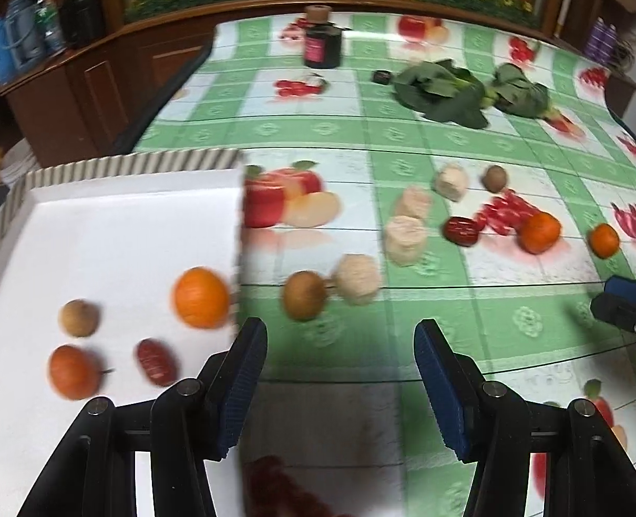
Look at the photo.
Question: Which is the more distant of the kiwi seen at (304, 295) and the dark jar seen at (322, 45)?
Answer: dark jar

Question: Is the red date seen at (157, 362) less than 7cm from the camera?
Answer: No.

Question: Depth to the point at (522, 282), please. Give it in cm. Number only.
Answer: 19.9

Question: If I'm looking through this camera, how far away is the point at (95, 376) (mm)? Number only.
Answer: 143

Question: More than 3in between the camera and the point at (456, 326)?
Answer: Yes.

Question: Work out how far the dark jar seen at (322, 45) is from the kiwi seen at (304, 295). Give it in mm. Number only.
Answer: 366

